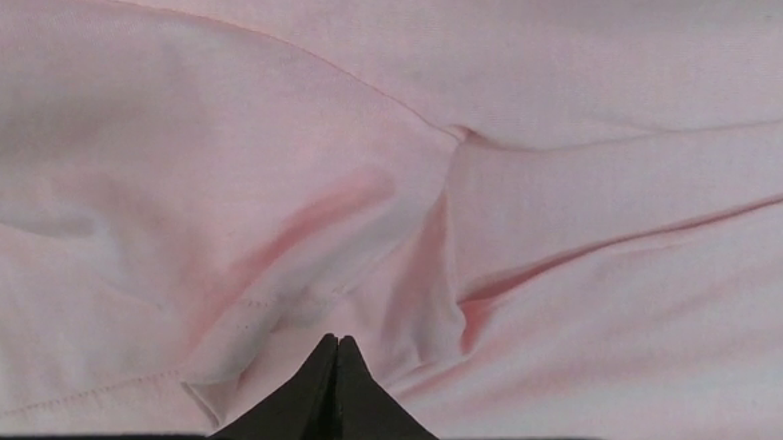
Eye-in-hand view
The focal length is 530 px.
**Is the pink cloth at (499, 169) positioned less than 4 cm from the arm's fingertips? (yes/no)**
no

